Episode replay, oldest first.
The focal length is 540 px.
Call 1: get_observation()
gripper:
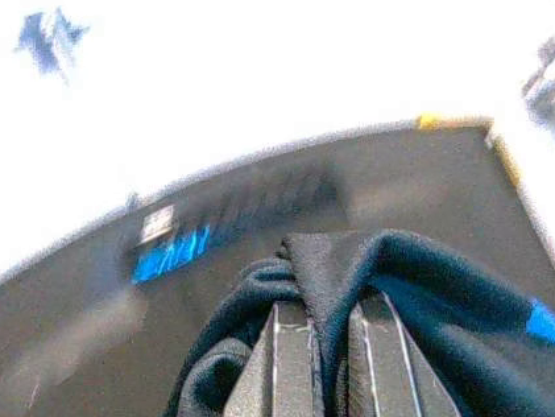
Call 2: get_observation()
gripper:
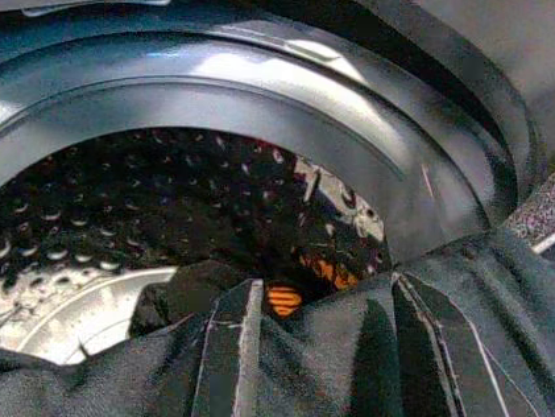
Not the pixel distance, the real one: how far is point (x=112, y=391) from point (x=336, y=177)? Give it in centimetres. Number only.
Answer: 41.1
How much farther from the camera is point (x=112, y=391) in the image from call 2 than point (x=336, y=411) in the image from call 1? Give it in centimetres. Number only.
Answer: 2.7
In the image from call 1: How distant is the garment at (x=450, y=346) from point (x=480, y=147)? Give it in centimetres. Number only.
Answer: 33.0
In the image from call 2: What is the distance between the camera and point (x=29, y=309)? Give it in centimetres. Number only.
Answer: 58.1
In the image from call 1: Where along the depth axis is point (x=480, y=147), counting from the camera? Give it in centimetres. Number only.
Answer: 40.6
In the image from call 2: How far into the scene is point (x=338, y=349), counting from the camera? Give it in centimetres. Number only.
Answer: 11.8
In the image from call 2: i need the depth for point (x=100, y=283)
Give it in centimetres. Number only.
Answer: 64.2
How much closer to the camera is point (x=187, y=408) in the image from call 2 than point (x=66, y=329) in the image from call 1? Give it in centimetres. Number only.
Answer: 21.8
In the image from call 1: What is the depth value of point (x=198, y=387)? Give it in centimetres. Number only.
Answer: 8.4
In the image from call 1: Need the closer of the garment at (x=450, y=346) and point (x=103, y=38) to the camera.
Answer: garment at (x=450, y=346)
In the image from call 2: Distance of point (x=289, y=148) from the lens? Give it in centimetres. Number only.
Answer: 49.7
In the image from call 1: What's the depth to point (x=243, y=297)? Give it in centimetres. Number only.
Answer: 10.2
